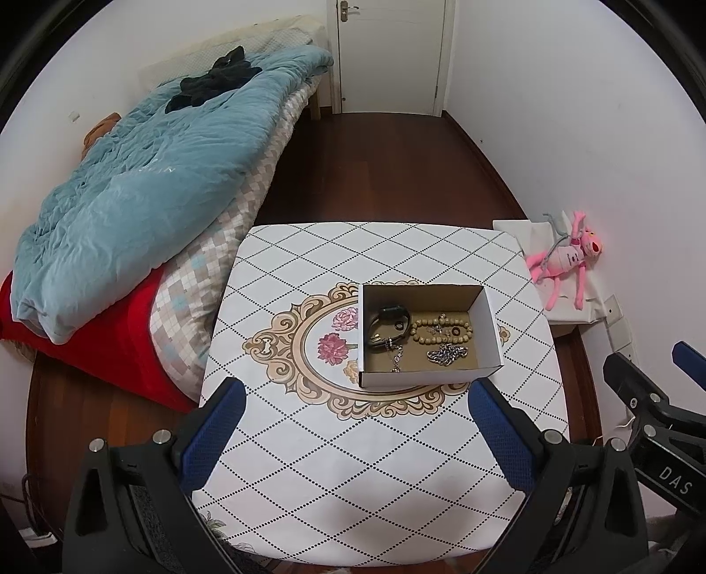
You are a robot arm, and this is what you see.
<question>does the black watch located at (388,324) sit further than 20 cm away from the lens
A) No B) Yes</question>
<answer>B) Yes</answer>
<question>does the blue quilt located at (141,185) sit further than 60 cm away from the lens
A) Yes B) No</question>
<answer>B) No</answer>
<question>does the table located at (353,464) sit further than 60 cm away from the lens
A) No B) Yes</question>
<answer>A) No</answer>
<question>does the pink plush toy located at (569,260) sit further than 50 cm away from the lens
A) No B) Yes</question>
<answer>B) Yes</answer>
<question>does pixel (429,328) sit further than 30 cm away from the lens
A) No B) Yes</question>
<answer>B) Yes</answer>
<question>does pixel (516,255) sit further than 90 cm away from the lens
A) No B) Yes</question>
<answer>A) No</answer>
